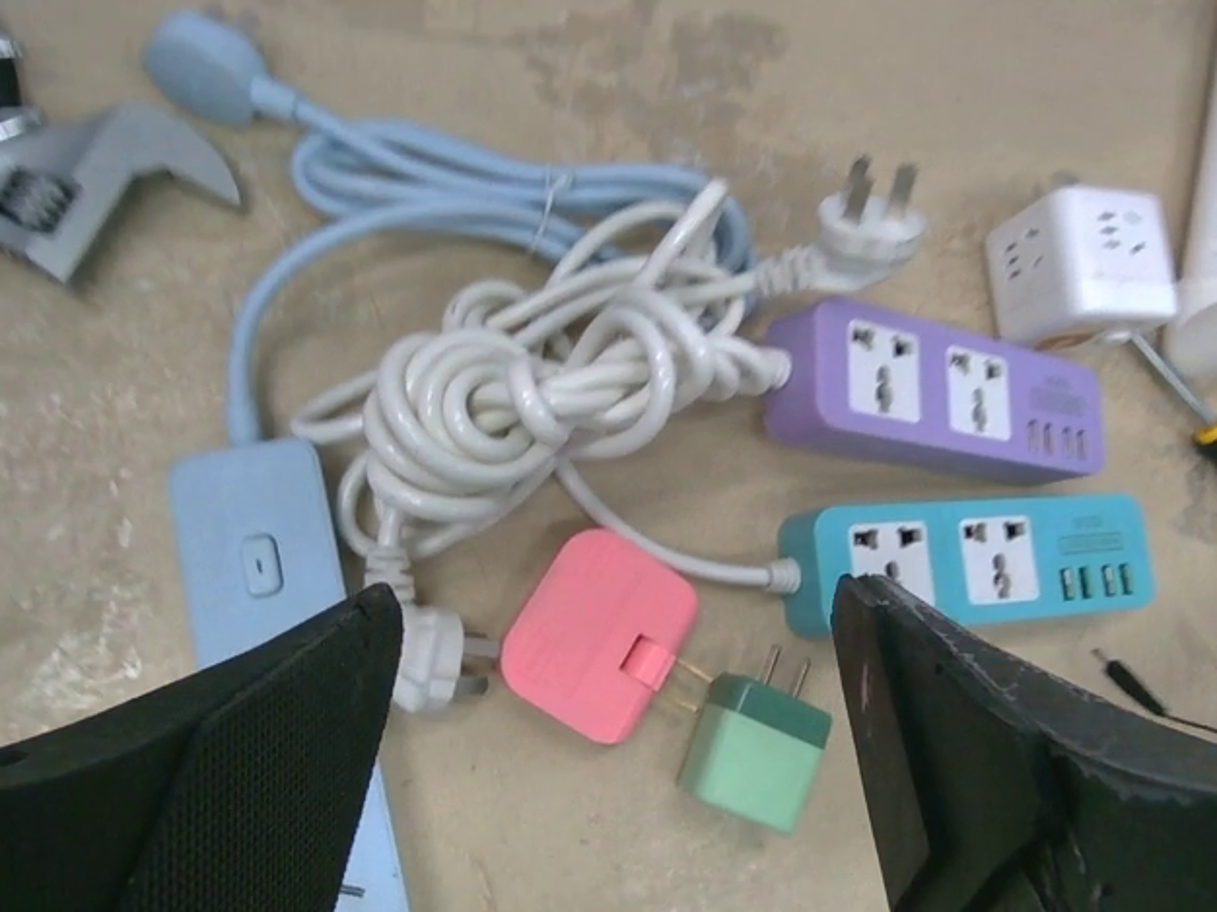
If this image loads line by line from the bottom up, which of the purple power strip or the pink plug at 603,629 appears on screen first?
the pink plug
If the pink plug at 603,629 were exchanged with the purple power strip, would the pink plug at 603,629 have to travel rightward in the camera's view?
yes
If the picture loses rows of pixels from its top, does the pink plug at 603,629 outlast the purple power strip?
yes
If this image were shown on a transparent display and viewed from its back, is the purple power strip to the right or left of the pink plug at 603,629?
left
